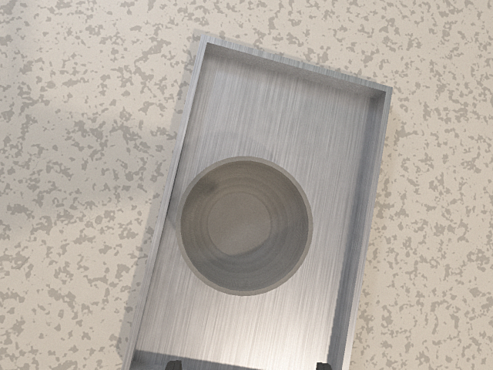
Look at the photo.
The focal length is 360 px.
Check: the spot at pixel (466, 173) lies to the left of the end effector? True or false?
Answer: False.
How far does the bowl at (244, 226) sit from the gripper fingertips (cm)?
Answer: Roughly 13.0 centimetres.
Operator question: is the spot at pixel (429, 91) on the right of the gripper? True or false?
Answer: True.
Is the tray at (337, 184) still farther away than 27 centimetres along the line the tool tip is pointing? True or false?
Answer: False.
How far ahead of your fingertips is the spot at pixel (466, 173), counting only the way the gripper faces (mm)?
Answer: 183 millimetres forward.
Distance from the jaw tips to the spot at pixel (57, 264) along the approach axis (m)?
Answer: Close to 0.103 metres.
